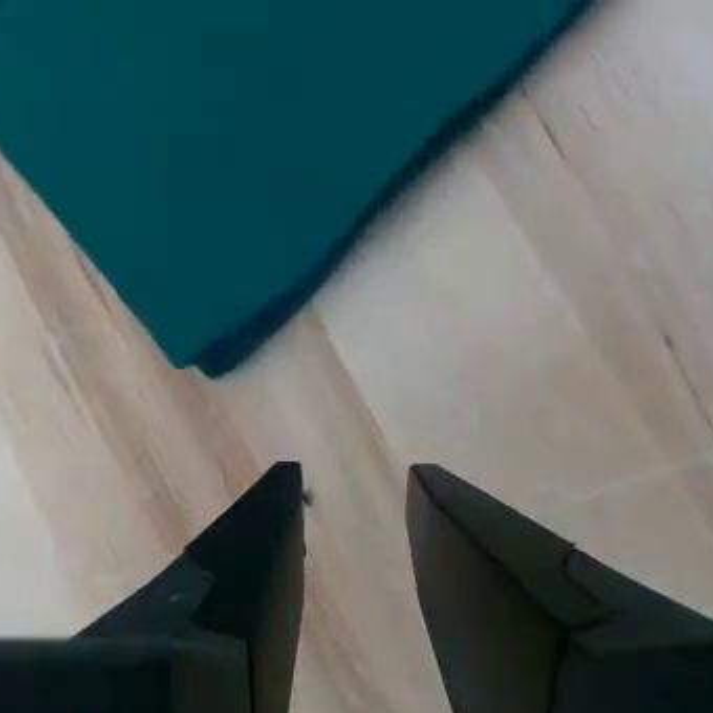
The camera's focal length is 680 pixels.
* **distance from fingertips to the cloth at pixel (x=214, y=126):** 94 mm
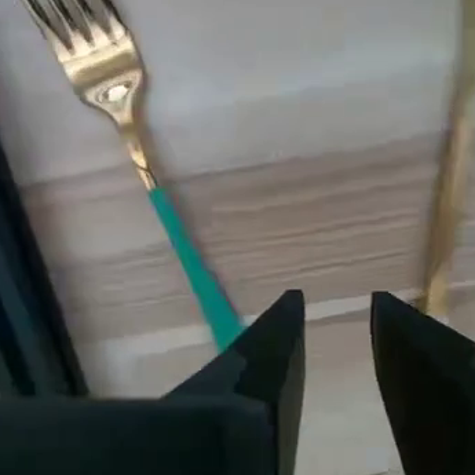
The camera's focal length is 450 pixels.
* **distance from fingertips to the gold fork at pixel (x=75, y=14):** 132 mm
